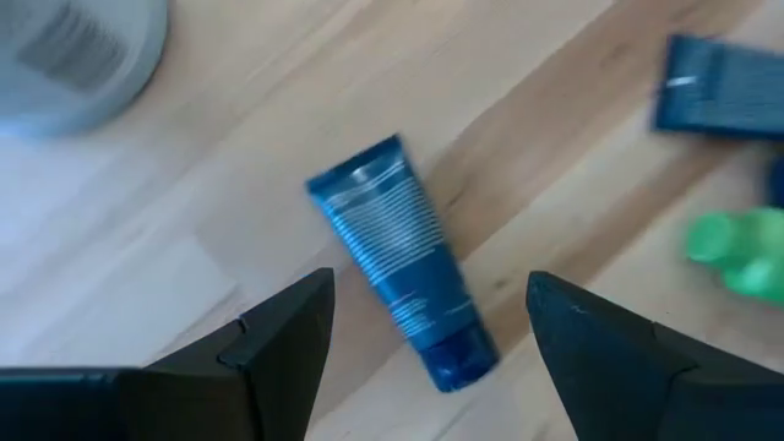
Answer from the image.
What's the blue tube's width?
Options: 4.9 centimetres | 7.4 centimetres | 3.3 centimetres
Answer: 3.3 centimetres
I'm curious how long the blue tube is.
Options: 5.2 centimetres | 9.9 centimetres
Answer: 9.9 centimetres
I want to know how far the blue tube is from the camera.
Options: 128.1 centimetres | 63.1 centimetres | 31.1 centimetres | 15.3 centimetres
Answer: 15.3 centimetres
